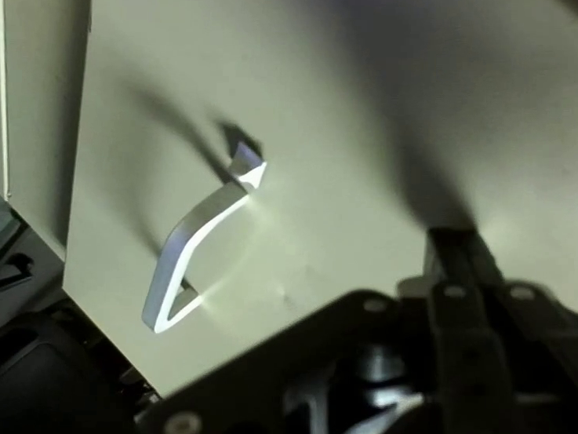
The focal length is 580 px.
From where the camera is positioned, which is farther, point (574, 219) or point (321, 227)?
point (321, 227)

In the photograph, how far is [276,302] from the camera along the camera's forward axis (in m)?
0.250

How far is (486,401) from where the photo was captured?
8.4 cm

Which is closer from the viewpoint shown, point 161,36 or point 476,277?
point 476,277

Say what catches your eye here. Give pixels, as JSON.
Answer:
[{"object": "handle", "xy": [172, 265]}]

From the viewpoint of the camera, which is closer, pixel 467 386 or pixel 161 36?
pixel 467 386

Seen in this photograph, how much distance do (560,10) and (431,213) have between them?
7.0 cm

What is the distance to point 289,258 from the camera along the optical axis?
23.0 cm

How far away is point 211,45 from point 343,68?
0.053 metres

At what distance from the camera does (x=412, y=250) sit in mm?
187

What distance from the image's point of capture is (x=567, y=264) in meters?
0.155

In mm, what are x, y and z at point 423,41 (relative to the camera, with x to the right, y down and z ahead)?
(36, -46, 150)

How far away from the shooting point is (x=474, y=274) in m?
0.138

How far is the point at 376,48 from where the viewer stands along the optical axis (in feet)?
0.523

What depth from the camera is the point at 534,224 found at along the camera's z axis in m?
0.155

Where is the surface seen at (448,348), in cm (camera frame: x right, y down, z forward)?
(2.8, 2.3, 9.9)

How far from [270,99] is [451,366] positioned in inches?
4.87

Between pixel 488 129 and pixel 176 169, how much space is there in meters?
0.140
